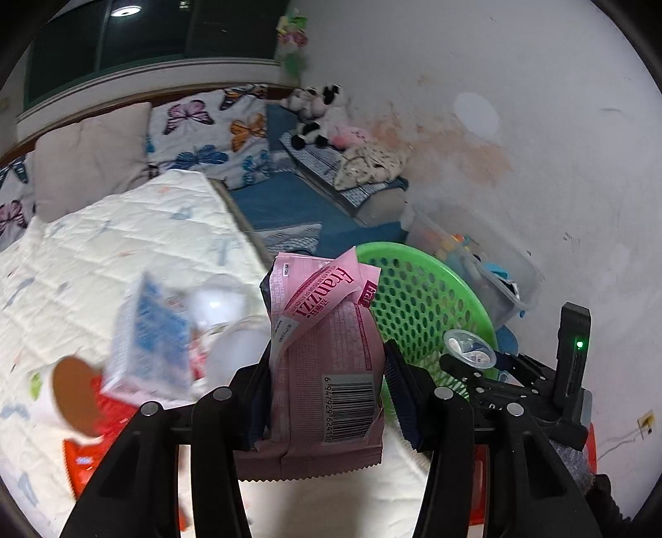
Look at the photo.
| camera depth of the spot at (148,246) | 28.8 centimeters |
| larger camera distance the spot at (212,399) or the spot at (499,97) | the spot at (499,97) |
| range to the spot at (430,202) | 76.0 centimeters |
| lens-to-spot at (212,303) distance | 23.5 centimeters |
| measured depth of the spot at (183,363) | 16.6 centimeters |
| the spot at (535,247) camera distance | 64.7 centimeters |
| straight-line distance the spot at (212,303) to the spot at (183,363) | 8.0 centimeters |
